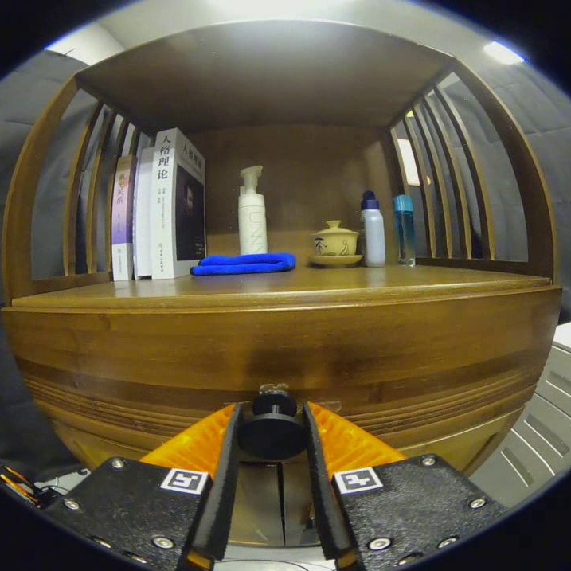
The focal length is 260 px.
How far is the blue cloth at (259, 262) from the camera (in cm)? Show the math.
Real size ≈ 14.2 cm
Edge pixels: (195, 266), (295, 261)
Size in pixels = √((295 - 195)² + (266 - 261)²) = 100 px
Depth = focal length · real size / size in pixels = 260 · 14.2 / 100 = 36.9 cm
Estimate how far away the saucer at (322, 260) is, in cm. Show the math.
Real size ≈ 7.8 cm
Edge pixels: (311, 262), (360, 260)
Size in pixels = √((360 - 311)² + (262 - 260)²) = 49 px
Depth = focal length · real size / size in pixels = 260 · 7.8 / 49 = 41.4 cm
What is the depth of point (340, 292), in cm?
14.9
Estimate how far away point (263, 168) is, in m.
0.468
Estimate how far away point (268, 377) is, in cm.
15.3
